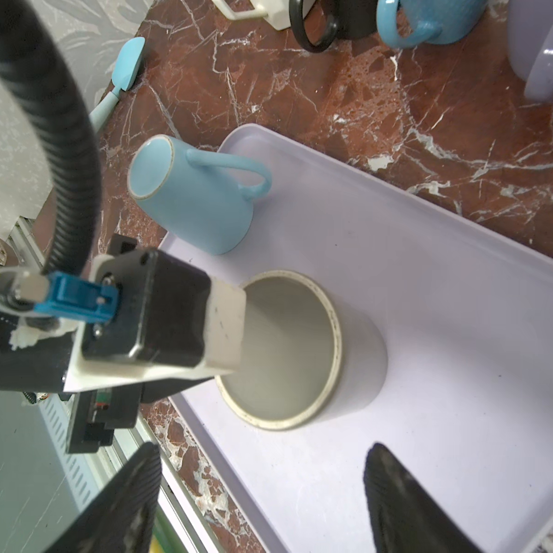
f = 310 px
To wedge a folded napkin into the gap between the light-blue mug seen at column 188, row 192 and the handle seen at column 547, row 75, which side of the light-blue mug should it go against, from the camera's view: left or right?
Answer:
right
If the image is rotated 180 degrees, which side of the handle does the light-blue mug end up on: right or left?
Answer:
right
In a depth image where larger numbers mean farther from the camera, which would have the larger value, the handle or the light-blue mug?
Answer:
the light-blue mug
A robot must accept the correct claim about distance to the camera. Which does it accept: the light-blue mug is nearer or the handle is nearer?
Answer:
the handle is nearer
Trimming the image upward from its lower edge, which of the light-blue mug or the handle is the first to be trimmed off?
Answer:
the light-blue mug
